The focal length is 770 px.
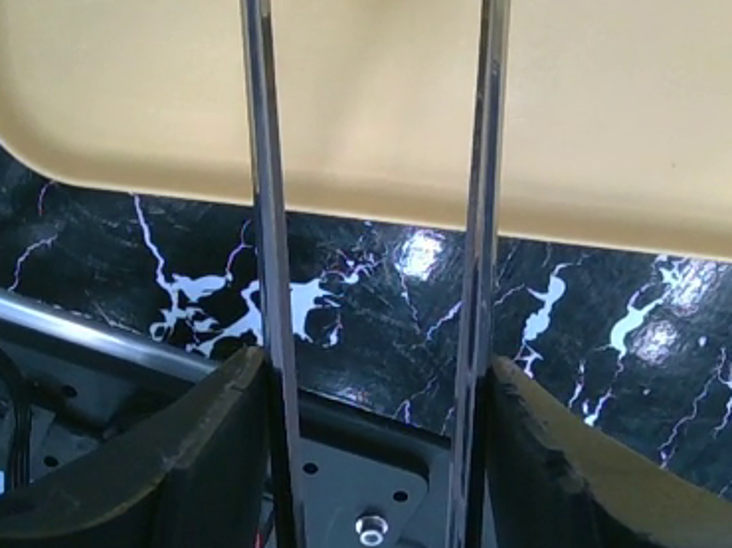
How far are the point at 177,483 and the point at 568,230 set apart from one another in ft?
0.66

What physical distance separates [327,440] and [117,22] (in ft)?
0.58

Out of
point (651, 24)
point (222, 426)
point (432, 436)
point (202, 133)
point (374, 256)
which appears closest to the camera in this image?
point (222, 426)

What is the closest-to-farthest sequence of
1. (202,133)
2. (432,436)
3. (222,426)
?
(222,426)
(202,133)
(432,436)

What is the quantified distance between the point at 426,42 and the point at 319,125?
0.143 ft

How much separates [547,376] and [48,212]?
7.74 inches

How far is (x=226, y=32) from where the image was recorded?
0.24m

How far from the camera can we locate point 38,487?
0.272 feet

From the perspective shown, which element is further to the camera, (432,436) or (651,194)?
(432,436)

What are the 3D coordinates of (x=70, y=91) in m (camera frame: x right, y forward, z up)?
(-0.095, 0.250, 0.059)

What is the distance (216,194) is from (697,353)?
19.1cm

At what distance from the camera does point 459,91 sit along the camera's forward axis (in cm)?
24.5

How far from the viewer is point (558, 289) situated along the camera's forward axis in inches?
11.16

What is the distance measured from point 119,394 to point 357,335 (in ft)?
0.32

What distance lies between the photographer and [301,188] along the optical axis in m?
0.26

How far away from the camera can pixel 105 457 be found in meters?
0.09

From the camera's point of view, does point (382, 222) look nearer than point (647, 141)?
No

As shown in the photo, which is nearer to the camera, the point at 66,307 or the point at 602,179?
the point at 602,179

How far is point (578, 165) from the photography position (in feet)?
0.84

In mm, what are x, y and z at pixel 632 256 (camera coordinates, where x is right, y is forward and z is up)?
(96, 275, 6)

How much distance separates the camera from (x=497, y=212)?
0.26 metres

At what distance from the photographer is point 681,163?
253 mm

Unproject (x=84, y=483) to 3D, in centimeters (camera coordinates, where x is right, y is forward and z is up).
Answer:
(-3.0, 8.3, -2.2)
